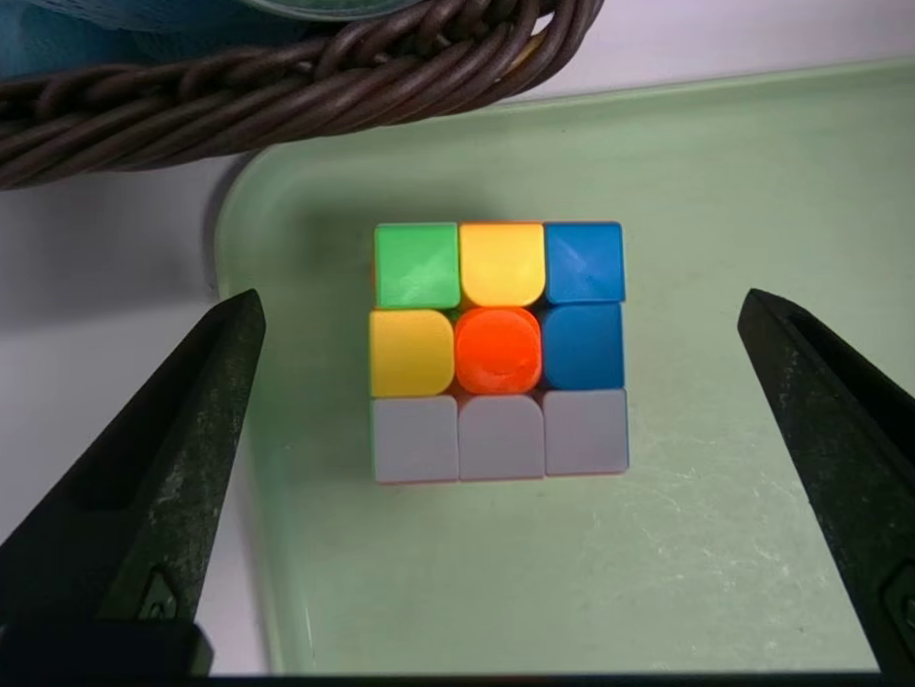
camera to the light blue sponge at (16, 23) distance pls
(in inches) Estimated at 4.9in.
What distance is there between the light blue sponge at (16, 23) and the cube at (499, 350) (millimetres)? Approximately 116mm.
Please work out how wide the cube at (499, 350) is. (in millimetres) 19mm wide.
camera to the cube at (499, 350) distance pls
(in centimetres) Roughly 13.9cm from the viewpoint.
